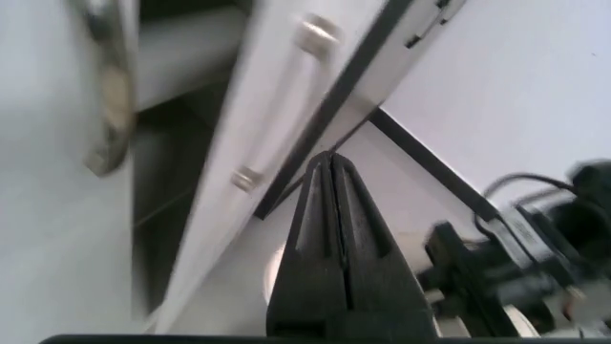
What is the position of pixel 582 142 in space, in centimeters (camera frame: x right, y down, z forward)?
(95.0, -11.1, 103.0)

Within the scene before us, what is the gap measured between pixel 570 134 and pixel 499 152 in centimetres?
21.9

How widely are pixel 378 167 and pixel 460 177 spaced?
379mm

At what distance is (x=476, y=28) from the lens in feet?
3.317

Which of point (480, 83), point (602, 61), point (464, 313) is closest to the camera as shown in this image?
point (464, 313)

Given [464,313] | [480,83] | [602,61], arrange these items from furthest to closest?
[480,83]
[602,61]
[464,313]

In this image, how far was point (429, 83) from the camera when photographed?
1.186m

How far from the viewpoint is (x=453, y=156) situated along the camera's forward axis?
129.8 centimetres

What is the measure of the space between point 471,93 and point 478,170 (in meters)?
0.336

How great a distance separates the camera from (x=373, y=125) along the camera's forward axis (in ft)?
4.621

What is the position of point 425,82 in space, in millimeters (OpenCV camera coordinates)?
(474, -359, 1188)

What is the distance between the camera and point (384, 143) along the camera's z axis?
4.542 feet

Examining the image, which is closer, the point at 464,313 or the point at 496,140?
the point at 464,313

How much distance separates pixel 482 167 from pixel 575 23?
556 millimetres

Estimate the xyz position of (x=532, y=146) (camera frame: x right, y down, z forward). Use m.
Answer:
(0.847, -0.107, 1.124)

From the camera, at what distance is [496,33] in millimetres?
992

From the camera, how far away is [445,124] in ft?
4.080

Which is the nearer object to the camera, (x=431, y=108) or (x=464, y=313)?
(x=464, y=313)

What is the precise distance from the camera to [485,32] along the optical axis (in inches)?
39.61

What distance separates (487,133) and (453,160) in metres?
0.174

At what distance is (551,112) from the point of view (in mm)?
1037

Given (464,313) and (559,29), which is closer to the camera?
(464,313)

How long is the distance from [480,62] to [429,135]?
336mm
